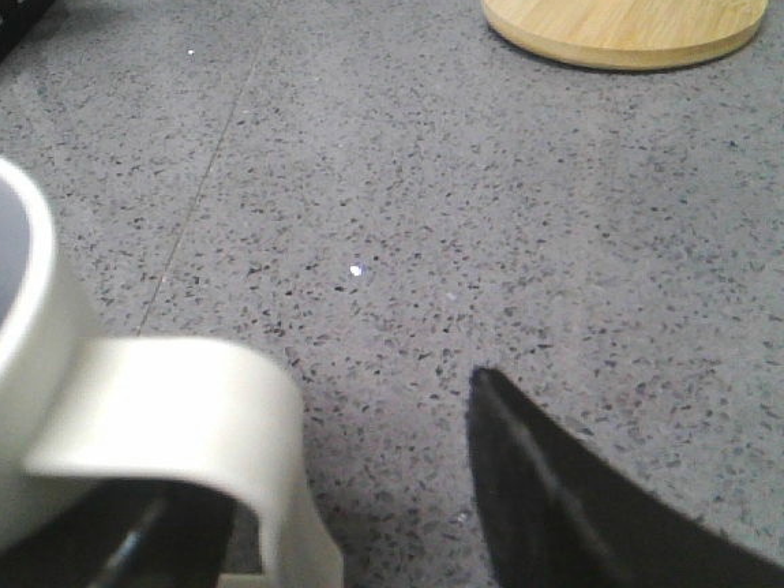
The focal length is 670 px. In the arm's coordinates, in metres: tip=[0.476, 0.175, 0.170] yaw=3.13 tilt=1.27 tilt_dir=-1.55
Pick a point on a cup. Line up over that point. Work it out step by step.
Cup: at (34, 407)
Spot straight below the gripper: (382, 555)
Offset right in the image ≈ -0.029 m
Offset up in the image ≈ -0.028 m, ignoring height (the point only appears above the landing spot because of the viewpoint)
Image right, in the arm's axes = (cos(yaw), sin(yaw)) = (cos(3.13), sin(3.13)) = (-1.000, 0.012)
Image up, in the arm's axes = (-sin(yaw), cos(yaw)) = (-0.012, -1.000)
Move = offset right × image right + offset up × image up = -0.029 × (-1.000, 0.012) + (-0.028) × (-0.012, -1.000) = (0.029, 0.028) m
Goal = tip + move = (0.476, 0.175) + (0.029, 0.028) = (0.505, 0.203) m
Distance to move = √(0.029² + 0.028²) = 0.040 m
Lined up before the move (within 0.02 m)? 0.040 ≥ 0.02, so no
